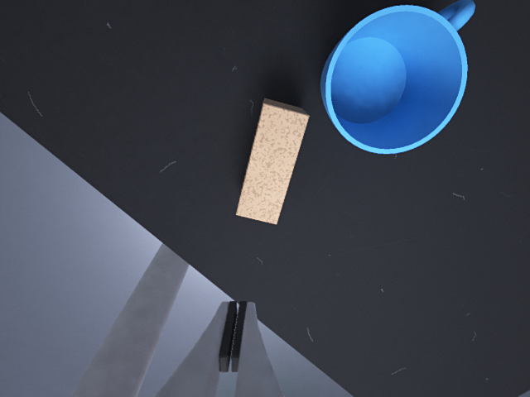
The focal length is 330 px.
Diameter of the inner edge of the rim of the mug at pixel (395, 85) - 0.09 m
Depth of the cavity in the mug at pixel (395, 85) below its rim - 0.07 m
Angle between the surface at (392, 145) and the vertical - 6°
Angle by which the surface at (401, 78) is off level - 1°
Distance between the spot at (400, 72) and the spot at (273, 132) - 0.13 m
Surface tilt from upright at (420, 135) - 5°
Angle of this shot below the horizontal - 69°
